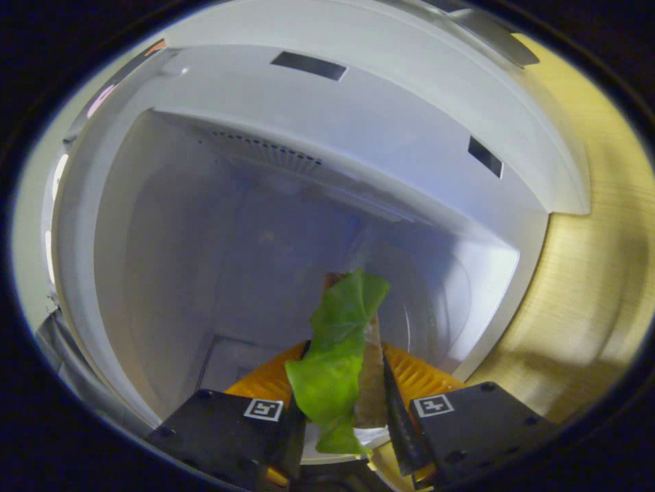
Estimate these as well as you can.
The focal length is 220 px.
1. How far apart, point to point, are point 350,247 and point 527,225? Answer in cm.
approx 25.5cm
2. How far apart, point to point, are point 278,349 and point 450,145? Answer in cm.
approx 37.6cm
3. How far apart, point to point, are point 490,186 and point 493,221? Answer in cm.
approx 1.8cm
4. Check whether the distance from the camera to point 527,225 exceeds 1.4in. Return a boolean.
true
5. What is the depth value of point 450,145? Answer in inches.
Point 450,145 sits about 2.4in away.
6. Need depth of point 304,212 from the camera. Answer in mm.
The depth is 326mm.
